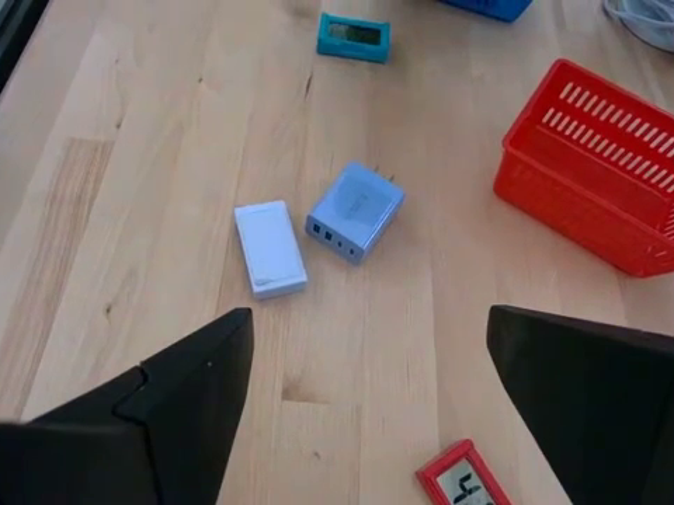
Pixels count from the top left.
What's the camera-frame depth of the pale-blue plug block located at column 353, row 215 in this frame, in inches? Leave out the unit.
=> 11.8
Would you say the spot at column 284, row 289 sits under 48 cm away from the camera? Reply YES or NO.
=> YES
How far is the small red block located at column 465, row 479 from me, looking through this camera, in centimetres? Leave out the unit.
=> 25.4
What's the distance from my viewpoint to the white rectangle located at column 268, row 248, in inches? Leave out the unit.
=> 11.6
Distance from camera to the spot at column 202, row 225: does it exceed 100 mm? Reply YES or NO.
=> YES
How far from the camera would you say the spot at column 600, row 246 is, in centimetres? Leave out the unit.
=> 32.7
